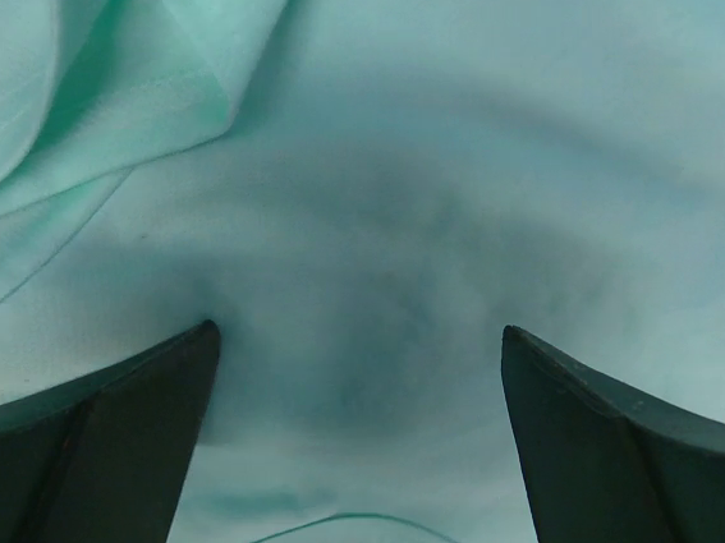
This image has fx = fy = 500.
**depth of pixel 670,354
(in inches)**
7.6 inches.

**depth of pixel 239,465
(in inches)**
6.8 inches.

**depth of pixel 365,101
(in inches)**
5.4 inches.

